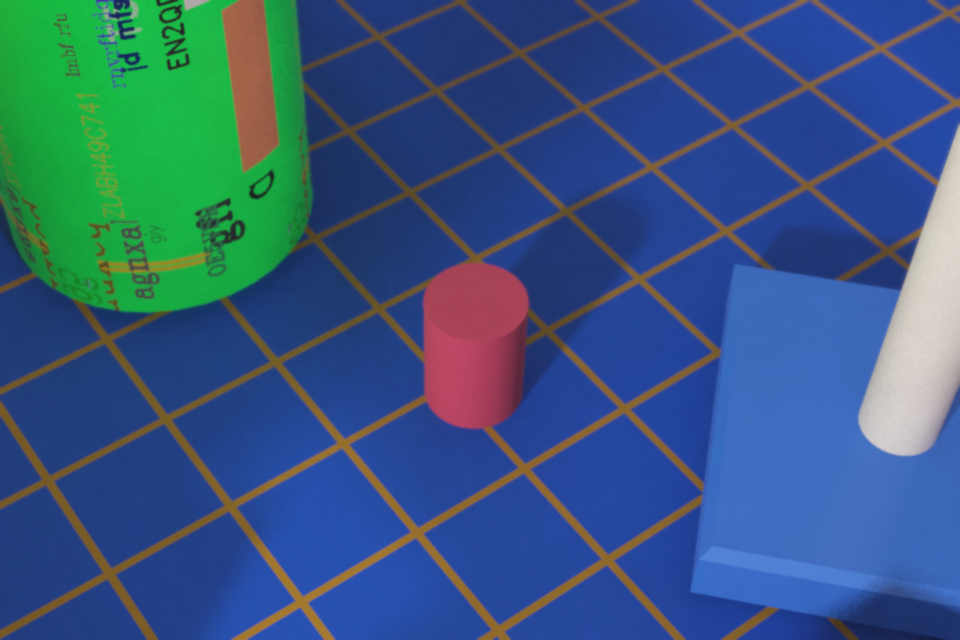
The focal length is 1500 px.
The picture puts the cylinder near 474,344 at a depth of 28.0 centimeters.
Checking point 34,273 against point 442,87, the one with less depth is point 34,273.
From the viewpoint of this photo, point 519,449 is 29.7 centimeters away.
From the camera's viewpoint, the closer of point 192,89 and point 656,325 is point 192,89.
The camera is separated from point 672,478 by 29.3 centimeters.
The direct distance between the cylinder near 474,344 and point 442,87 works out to 10.8 centimeters.
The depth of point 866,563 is 26.4 centimeters.
